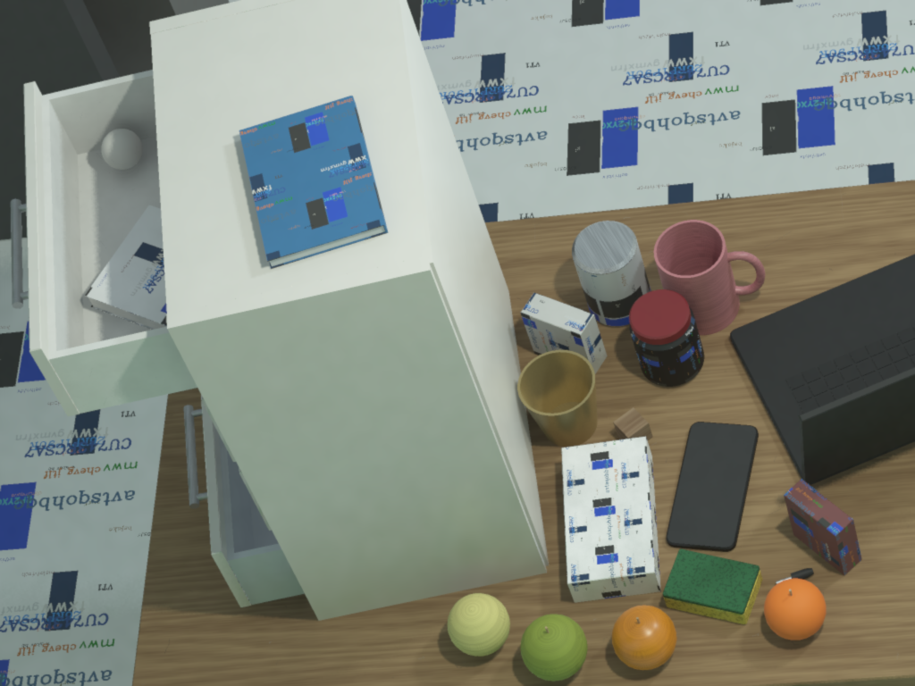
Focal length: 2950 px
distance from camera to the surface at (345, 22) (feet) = 9.7
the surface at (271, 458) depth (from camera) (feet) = 9.7
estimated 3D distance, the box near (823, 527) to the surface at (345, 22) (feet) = 2.4
